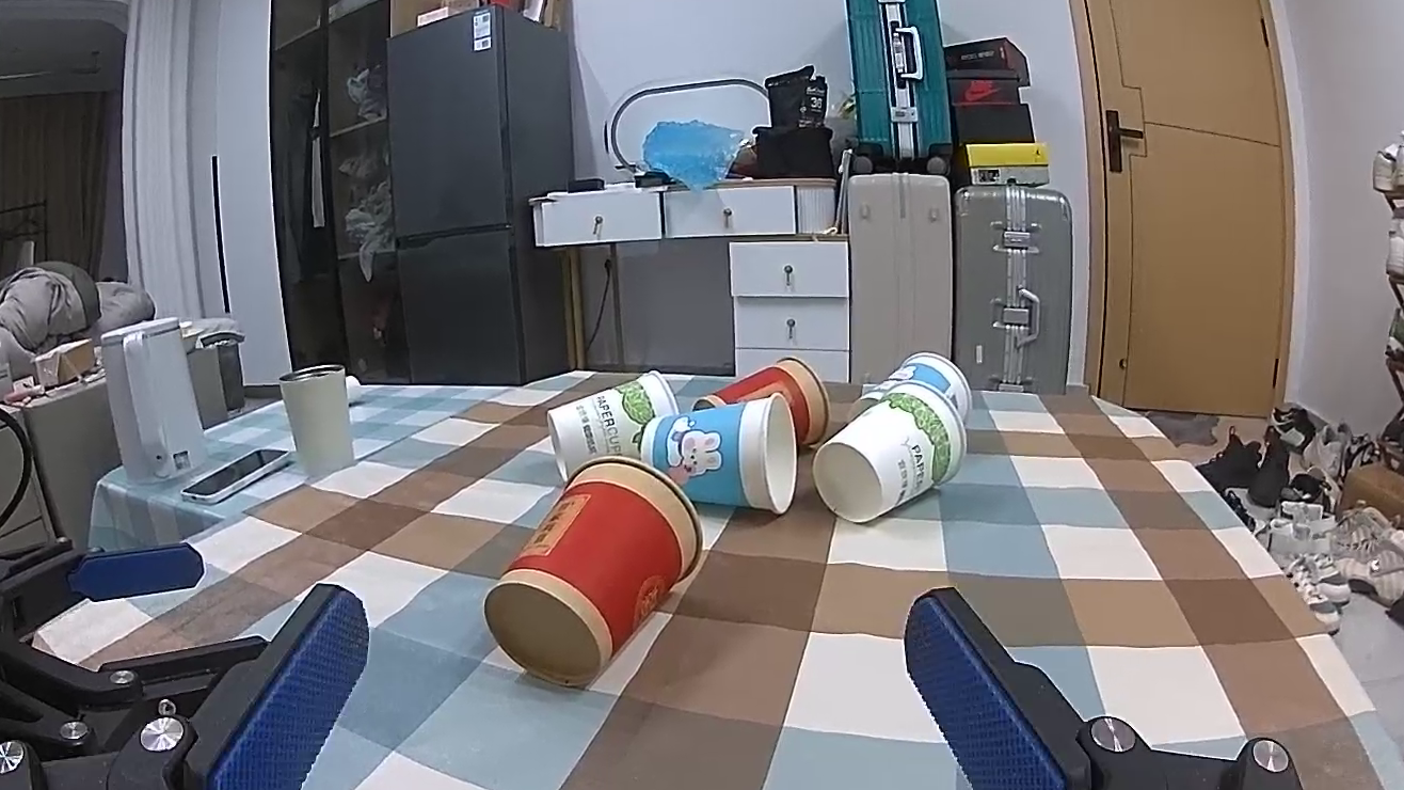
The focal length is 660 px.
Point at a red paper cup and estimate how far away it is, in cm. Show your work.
Position in the image: (620, 535)
Endpoints: (511, 656), (671, 482)
Size in the image = √((671 - 511)² + (656 - 482)²) = 236 px
Actual size ≈ 10.8 cm
Depth = focal length × actual size / size in the image = 660 × 10.8 / 236 = 30.2 cm
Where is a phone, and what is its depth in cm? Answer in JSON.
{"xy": [223, 483], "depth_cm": 76.2}
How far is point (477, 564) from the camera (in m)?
0.367
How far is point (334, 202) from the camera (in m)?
2.581
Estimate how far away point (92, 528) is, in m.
0.809
